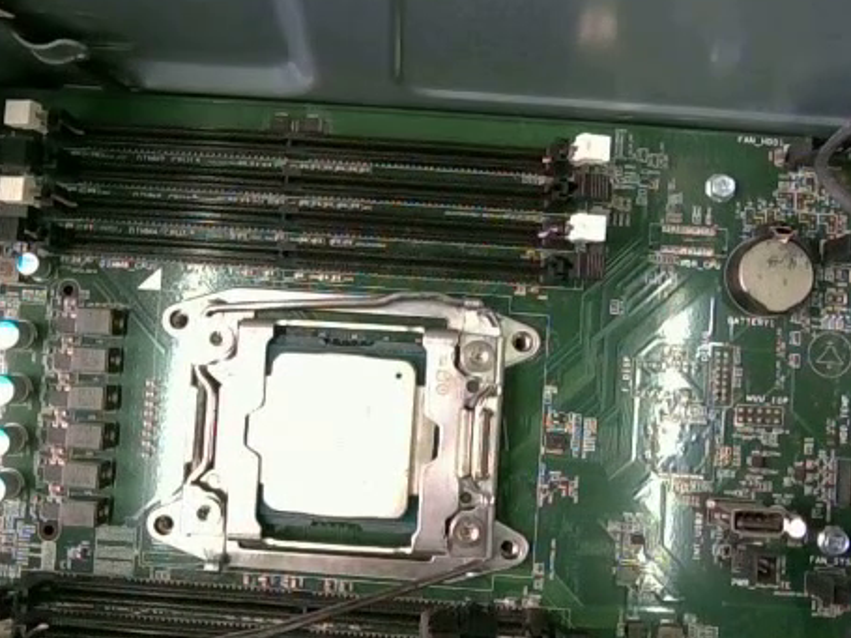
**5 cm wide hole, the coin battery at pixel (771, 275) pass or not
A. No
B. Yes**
B

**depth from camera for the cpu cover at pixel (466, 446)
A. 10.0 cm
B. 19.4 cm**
B

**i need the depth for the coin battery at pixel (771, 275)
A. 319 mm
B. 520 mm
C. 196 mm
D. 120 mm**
C

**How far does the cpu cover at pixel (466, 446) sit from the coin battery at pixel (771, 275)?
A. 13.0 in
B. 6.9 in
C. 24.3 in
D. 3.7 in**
D

